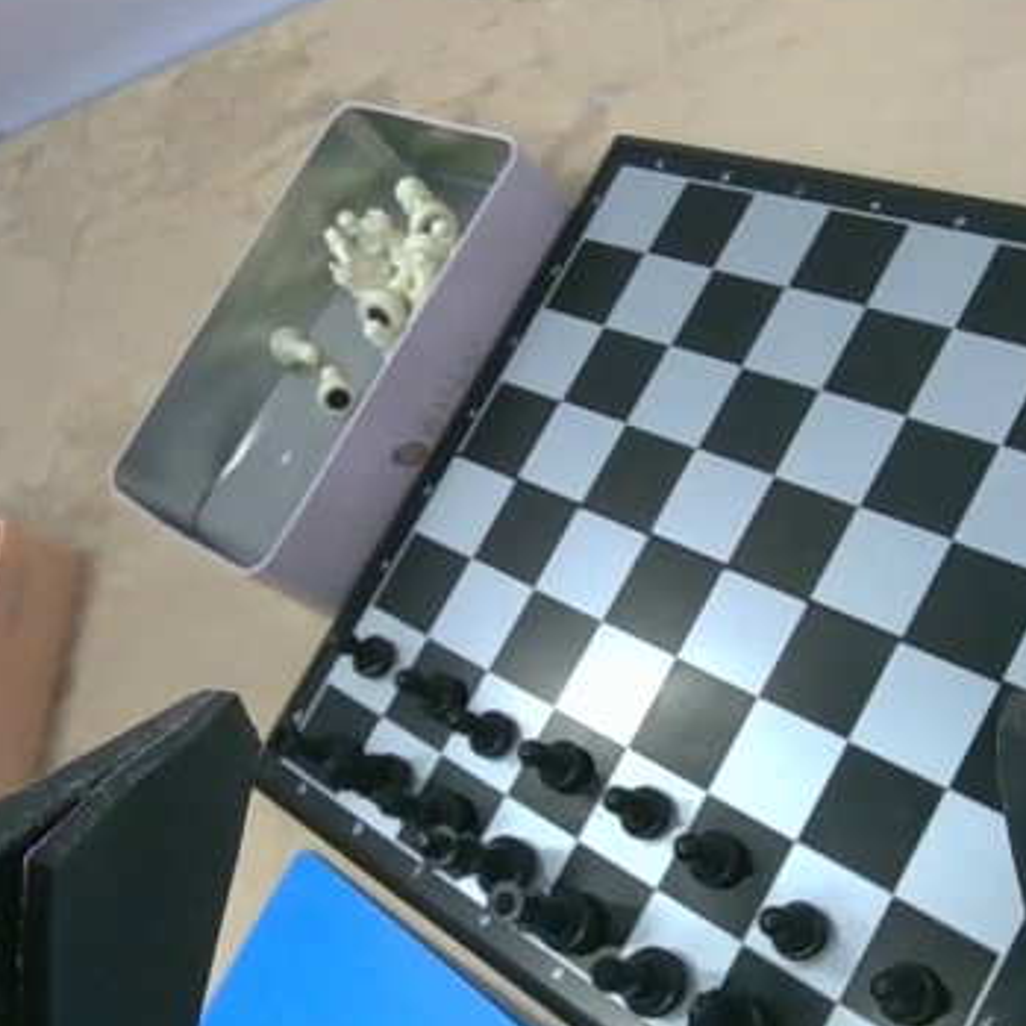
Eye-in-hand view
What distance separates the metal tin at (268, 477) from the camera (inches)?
21.1 inches
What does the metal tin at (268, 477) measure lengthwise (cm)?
20.2 centimeters
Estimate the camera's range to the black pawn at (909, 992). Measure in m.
0.318 meters
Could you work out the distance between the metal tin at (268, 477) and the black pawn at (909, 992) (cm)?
34.5 centimeters
